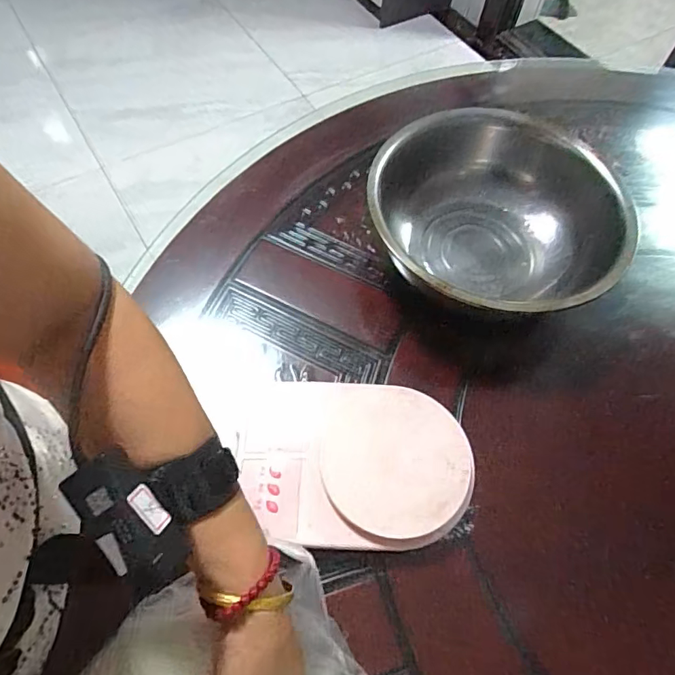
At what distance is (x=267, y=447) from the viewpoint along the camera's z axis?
0.469 meters

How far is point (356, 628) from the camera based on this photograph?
0.423m

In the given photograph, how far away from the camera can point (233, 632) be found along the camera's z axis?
28.1cm

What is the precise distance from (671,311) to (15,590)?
2.268 ft

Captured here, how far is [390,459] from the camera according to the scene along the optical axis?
0.442 m

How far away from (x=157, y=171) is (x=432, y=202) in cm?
142.6

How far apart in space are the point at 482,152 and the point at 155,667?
23.70 inches

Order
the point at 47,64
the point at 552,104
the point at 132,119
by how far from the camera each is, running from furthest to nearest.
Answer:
1. the point at 47,64
2. the point at 132,119
3. the point at 552,104

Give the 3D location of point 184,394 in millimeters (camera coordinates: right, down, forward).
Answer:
(-90, 34, 290)

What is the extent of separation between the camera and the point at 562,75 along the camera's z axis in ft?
2.577

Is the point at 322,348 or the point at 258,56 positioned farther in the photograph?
the point at 258,56

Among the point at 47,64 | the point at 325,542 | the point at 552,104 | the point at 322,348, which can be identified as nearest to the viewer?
the point at 325,542

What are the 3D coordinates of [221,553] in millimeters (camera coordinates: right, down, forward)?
(-66, 122, 279)

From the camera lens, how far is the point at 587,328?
22.55 inches

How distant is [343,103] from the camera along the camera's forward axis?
0.745 meters

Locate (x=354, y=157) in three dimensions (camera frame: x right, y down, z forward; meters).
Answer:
(0.024, -0.256, 0.703)

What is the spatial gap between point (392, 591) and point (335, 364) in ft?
0.748

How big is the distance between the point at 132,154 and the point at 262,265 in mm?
1445

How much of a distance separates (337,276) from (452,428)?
0.243m

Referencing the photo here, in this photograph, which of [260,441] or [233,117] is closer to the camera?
[260,441]

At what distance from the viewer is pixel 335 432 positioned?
462 millimetres

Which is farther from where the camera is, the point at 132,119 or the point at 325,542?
the point at 132,119

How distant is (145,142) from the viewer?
1797 mm
